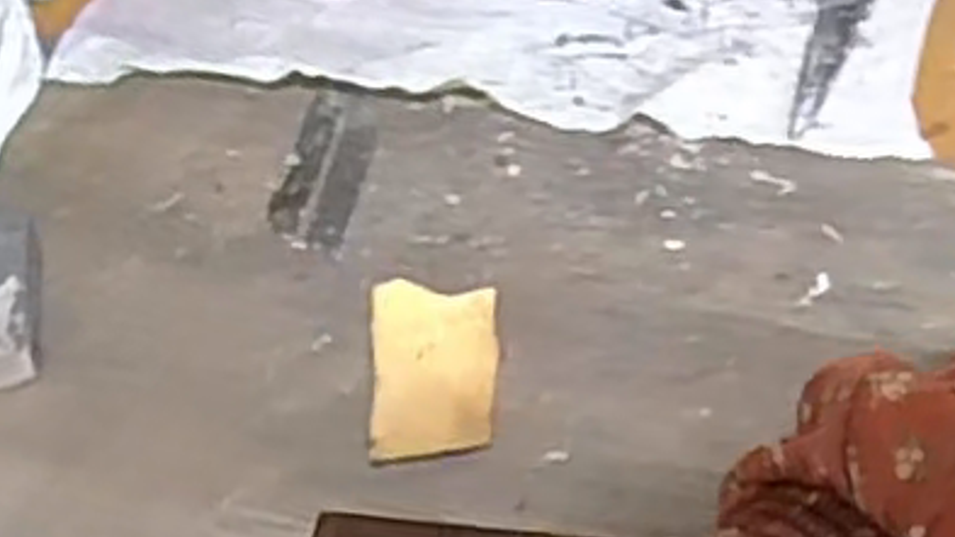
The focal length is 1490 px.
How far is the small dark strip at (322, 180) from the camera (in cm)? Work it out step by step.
Edges: (355, 94), (295, 245)
Physical size ≈ 7.0 cm
Size in pixels = √((355 - 295)² + (245 - 94)²) = 162 px
Distance from the camera = focal length × physical size / size in pixels = 1490 × 7.0 / 162 = 64.4 cm
